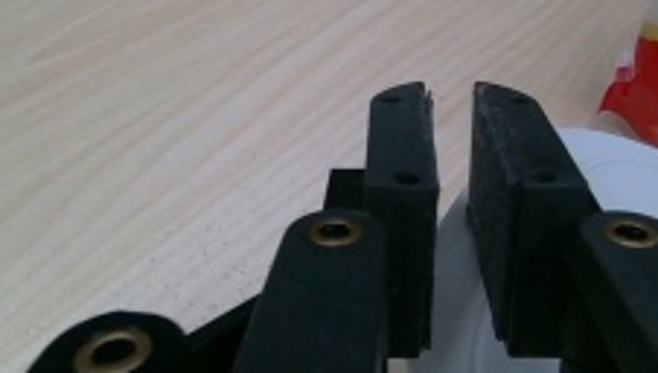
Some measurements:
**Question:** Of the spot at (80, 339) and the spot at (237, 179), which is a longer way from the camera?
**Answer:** the spot at (237, 179)

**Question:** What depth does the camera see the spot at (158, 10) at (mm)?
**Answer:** ~293mm

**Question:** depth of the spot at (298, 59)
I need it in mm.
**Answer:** ~279mm

